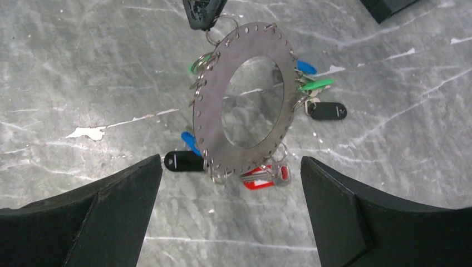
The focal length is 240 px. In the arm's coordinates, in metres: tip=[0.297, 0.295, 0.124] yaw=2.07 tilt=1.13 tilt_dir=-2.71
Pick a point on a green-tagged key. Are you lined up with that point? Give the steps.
Green-tagged key: at (316, 84)
Spot straight below the gripper: (224, 172)
Error right in the image ≈ 0.109 m
Error up in the image ≈ 0.107 m
Image right, in the arm's axes = (cos(yaw), sin(yaw)) = (cos(2.07), sin(2.07)) = (-0.479, 0.878)
Image up, in the arm's axes = (-sin(yaw), cos(yaw)) = (-0.878, -0.479)
Move = error right * image right + error up * image up = 0.109 * (-0.479, 0.878) + 0.107 * (-0.878, -0.479) = (-0.146, 0.044) m
Goal = tip + move = (0.297, 0.295) + (-0.146, 0.044) = (0.151, 0.339) m
Distance to move = sqrt((-0.146)^2 + 0.044^2) = 0.152 m
Lined up (within 0.02 m)? 0.152 >= 0.02, so no
